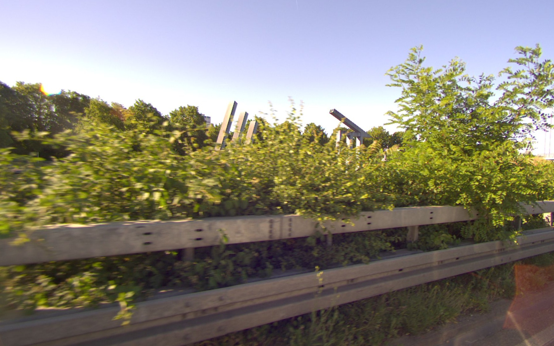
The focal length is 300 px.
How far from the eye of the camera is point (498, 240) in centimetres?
387

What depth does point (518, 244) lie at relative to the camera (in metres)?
4.34

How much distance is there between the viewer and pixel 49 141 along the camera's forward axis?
7.02ft

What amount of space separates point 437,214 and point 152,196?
3.15 m

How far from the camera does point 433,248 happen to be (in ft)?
11.3

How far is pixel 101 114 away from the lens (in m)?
61.0

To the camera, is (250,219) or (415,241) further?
(415,241)

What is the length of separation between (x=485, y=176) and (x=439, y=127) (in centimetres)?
76

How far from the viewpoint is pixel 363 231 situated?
306 cm

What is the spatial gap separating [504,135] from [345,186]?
2.59m

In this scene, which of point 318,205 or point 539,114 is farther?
point 539,114

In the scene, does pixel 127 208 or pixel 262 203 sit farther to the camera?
pixel 262 203

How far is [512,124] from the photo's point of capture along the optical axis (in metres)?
3.89

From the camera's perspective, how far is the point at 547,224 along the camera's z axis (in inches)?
216

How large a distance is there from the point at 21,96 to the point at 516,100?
3676 inches

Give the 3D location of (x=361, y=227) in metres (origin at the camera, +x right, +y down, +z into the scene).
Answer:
(0.81, 0.51, 2.91)

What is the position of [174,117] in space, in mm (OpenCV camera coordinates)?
(-26799, -13942, 79615)

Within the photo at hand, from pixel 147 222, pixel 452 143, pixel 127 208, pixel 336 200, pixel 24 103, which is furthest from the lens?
pixel 24 103

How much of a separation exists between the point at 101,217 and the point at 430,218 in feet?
10.9

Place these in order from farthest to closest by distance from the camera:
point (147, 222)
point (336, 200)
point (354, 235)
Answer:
point (354, 235), point (336, 200), point (147, 222)

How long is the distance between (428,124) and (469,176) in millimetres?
787

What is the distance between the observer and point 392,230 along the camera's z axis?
357 centimetres

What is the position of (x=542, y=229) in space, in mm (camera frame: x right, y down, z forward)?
(4061, 838, 4619)
